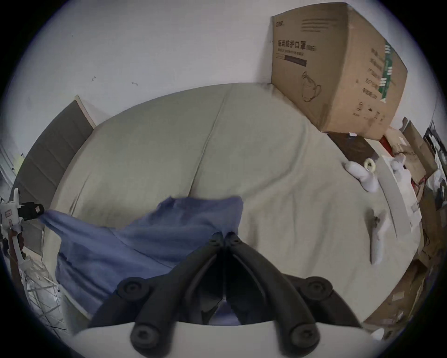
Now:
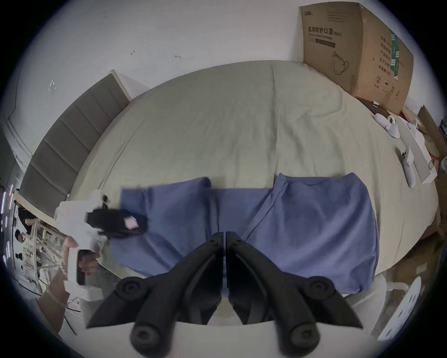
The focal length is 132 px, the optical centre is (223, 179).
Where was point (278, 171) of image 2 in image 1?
hidden
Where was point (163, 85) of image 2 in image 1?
[121, 116]
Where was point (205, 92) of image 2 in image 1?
[140, 144]
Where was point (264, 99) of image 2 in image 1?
[187, 165]
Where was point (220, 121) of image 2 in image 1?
[136, 202]
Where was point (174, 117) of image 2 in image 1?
[108, 181]
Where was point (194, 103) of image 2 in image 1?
[126, 163]
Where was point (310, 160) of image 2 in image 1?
hidden
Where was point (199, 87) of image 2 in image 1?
[140, 131]
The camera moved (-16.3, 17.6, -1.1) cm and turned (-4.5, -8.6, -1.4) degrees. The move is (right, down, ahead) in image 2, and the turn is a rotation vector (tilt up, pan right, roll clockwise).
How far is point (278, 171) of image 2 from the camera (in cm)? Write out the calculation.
Match in image 1: hidden, so can't triangulate
Depth by eye ≈ 21.2 cm
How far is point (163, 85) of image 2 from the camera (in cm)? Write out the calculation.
Match in image 1: (121, 116)
Lens distortion: too large to triangulate
Depth by eye ≈ 74.8 cm
